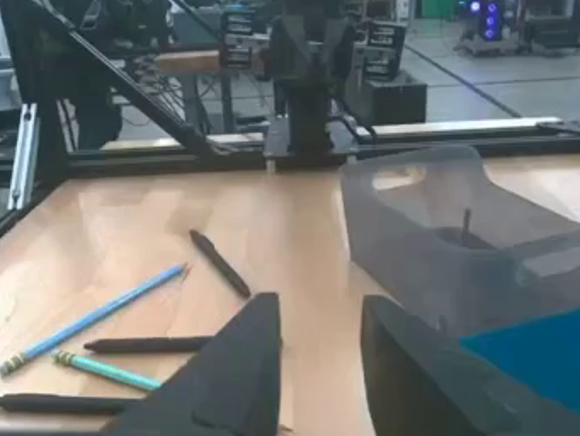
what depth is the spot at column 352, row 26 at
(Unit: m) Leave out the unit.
0.543
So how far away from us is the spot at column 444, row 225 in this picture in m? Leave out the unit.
0.551
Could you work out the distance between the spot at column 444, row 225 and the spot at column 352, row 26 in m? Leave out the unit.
0.213
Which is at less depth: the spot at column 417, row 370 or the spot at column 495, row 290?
spot at column 417, row 370
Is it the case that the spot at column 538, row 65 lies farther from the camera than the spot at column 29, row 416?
Yes
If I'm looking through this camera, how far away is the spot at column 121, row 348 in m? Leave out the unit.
0.386
